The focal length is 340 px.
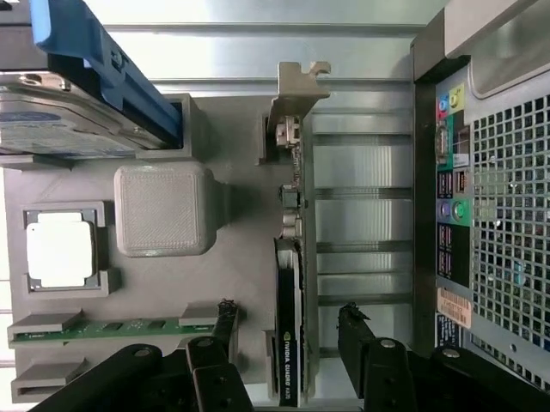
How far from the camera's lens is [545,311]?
14.6 cm

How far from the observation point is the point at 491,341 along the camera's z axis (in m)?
0.180

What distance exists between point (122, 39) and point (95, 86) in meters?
0.169

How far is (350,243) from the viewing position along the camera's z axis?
25.3cm

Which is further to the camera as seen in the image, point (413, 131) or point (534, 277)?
point (413, 131)

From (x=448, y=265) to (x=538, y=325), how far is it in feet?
0.235

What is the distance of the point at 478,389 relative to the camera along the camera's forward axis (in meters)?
0.082

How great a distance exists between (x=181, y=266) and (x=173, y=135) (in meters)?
0.097

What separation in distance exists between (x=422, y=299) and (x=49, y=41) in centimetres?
24.8

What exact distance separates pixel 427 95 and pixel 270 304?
0.604ft

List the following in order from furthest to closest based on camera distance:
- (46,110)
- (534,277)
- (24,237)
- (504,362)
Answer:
1. (24,237)
2. (504,362)
3. (534,277)
4. (46,110)

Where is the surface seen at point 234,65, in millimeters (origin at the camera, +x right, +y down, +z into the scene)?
(-29, -105, 246)

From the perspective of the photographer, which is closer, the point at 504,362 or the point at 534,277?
the point at 534,277

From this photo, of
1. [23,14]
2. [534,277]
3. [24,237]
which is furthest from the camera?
[24,237]

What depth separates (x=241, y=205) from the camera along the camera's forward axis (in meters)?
0.243

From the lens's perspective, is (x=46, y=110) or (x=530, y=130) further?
(x=530, y=130)

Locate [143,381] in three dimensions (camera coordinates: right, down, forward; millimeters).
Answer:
(-34, 45, 87)

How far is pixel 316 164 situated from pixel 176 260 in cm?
12.3

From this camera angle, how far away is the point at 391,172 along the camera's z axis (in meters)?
0.252

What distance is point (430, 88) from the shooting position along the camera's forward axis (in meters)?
0.231

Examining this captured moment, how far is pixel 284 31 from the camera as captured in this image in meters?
0.246

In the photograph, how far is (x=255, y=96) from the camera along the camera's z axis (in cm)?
24.2

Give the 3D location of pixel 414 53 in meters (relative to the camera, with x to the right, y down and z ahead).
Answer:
(0.097, -0.108, 0.232)
